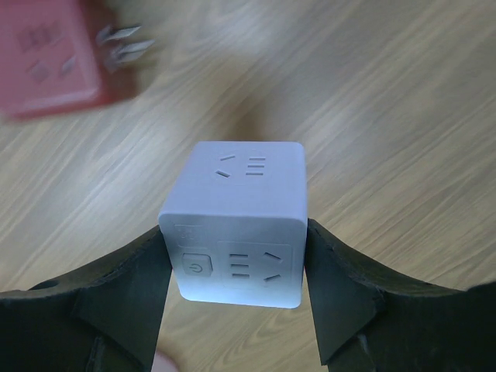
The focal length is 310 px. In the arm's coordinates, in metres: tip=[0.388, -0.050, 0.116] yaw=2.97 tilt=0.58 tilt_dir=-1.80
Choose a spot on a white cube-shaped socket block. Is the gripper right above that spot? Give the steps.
White cube-shaped socket block: pixel (240, 225)
Spot straight below the gripper: (238, 227)
Offset right in the picture: about 0.002 m
Offset up in the picture: about 0.014 m
Picture right, in the arm's axes = (cos(yaw), sin(yaw)) = (cos(2.97), sin(2.97)) = (-0.985, 0.171)
Picture up, in the arm's axes = (-sin(yaw), cos(yaw)) = (-0.171, -0.985)
Move = offset right * picture right + offset up * picture up = 0.002 * (-0.985, 0.171) + 0.014 * (-0.171, -0.985) = (-0.004, -0.013) m
Target = tip + move = (0.388, -0.050) + (-0.004, -0.013) = (0.384, -0.063) m
Length of the move = sqrt((-0.004)^2 + (-0.013)^2) = 0.014 m
Lined up (within 0.02 m)? 0.014 < 0.02, so yes
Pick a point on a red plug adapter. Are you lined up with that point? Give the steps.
Red plug adapter: pixel (55, 58)
Spot straight below the gripper: (238, 227)
Offset right in the picture: about -0.085 m
Offset up in the picture: about 0.080 m
Picture right, in the arm's axes = (cos(yaw), sin(yaw)) = (cos(2.97), sin(2.97)) = (-0.985, 0.171)
Picture up, in the arm's axes = (-sin(yaw), cos(yaw)) = (-0.171, -0.985)
Move = offset right * picture right + offset up * picture up = -0.085 * (-0.985, 0.171) + 0.080 * (-0.171, -0.985) = (0.070, -0.093) m
Target = tip + move = (0.388, -0.050) + (0.070, -0.093) = (0.458, -0.143) m
Length of the move = sqrt(0.070^2 + (-0.093)^2) = 0.116 m
Lined up (within 0.02 m)? 0.116 >= 0.02, so no
